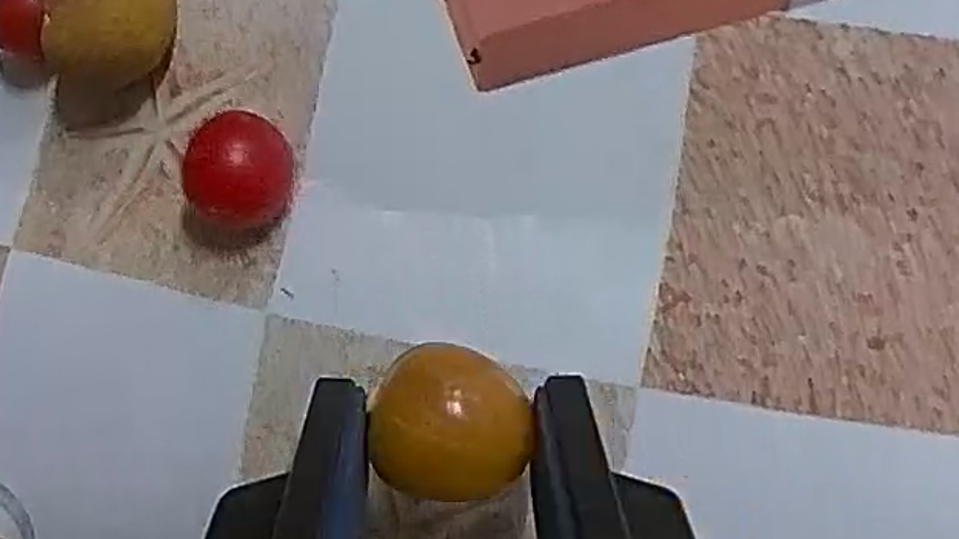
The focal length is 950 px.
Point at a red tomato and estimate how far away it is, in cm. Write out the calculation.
Pixel: (239, 167)
Edges: (239, 110), (239, 231)
Apparent size = 231 - 110 = 121 px
Real size ~ 2.1 cm
Distance = focal length * real size / apparent size = 950 * 2.1 / 121 = 16.5 cm
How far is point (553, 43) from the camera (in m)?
0.160
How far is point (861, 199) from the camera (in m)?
0.140
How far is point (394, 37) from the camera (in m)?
0.170
